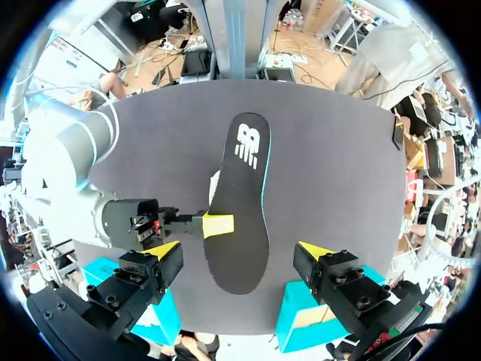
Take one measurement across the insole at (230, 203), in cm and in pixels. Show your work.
Physical span: about 6.6 cm
Endpoints: (210, 203), (262, 203)
Apparent span = 262 - 210 = 52 px
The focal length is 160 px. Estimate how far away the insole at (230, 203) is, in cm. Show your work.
Depth = focal length * physical span / apparent span = 160 * 6.6 / 52 = 20.3 cm
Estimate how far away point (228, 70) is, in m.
0.709
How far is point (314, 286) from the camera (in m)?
0.065
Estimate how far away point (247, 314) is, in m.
0.444
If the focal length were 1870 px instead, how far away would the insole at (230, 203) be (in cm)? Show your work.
Depth = focal length * physical span / apparent span = 1870 * 6.6 / 52 = 237.3 cm
